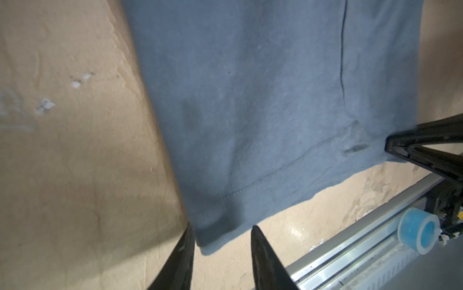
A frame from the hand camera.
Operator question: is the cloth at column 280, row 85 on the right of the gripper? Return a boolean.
True

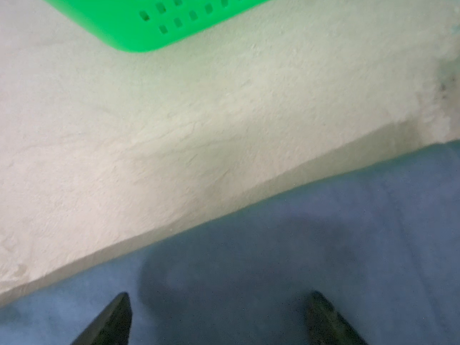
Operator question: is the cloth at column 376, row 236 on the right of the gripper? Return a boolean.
True

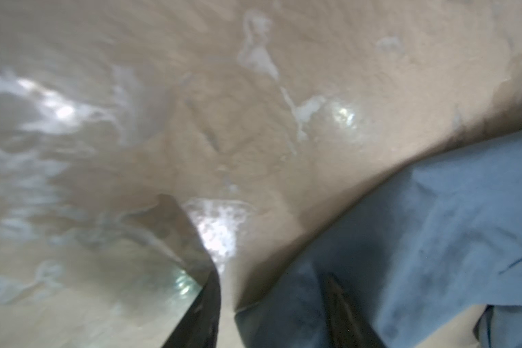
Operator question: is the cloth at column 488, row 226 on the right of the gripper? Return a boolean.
True

